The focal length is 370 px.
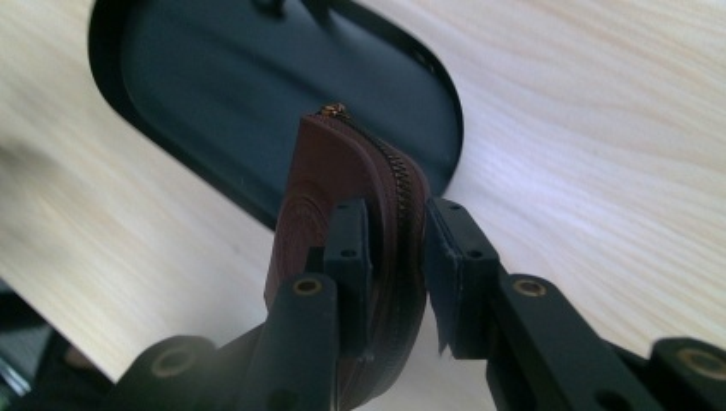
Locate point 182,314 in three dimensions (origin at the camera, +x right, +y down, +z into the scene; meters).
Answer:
(-0.139, 0.084, 0.286)

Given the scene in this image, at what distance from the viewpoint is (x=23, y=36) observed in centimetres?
31.8

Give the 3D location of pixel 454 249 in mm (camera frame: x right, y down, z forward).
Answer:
(20, 9, 80)

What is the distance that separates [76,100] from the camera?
307mm

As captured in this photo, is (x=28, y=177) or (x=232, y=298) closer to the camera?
(x=232, y=298)

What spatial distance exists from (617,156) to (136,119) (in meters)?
0.34

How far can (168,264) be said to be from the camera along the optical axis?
11.38 inches

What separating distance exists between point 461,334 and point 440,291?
11 millimetres

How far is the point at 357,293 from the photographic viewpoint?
2.99 inches

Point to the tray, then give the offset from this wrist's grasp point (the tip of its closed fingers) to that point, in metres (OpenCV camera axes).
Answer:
(197, 84), offset (-0.135, -0.099, 0.173)

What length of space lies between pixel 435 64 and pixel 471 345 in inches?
8.24

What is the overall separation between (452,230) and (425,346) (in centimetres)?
19.0

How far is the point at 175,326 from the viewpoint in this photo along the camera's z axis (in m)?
0.29

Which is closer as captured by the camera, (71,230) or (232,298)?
(232,298)

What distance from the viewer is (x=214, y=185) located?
0.922 feet

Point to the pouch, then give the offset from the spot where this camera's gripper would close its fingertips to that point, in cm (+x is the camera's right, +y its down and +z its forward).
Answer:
(321, 184), offset (-2.4, -1.4, 2.2)

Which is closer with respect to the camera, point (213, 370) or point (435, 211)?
point (213, 370)

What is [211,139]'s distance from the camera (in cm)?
28.2

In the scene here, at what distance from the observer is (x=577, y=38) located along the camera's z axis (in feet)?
0.77
